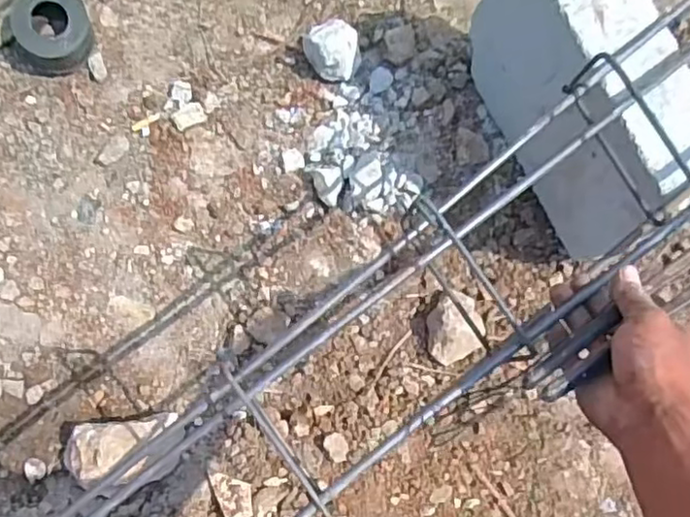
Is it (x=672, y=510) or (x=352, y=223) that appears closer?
(x=672, y=510)

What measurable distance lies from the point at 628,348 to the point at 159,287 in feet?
1.671

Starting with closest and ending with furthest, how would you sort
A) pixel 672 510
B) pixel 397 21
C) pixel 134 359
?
1. pixel 672 510
2. pixel 134 359
3. pixel 397 21

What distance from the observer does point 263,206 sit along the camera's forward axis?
2.480ft

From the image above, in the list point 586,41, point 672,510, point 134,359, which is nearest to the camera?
point 672,510

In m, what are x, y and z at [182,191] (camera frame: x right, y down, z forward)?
(-0.190, -0.074, 0.746)

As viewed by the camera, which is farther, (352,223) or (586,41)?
(352,223)

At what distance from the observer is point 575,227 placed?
72.9cm

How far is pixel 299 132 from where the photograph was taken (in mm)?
770

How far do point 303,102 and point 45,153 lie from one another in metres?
0.305

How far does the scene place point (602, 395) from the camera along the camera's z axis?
1.372 ft

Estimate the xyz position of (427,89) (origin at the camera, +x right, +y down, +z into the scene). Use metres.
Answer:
(0.089, -0.186, 0.784)

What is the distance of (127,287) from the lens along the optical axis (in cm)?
72.4

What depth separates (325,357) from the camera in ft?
2.425

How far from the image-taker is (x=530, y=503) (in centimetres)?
73.1

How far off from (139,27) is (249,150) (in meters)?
0.193

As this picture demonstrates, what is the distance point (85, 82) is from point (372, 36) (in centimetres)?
33.4

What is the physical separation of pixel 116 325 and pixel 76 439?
5.46 inches

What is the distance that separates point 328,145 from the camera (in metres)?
0.765

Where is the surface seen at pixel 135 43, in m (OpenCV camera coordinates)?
(-0.248, -0.245, 0.776)

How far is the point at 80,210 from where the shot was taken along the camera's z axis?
738 mm

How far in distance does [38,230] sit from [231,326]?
9.88 inches

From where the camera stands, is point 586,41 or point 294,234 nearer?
point 586,41
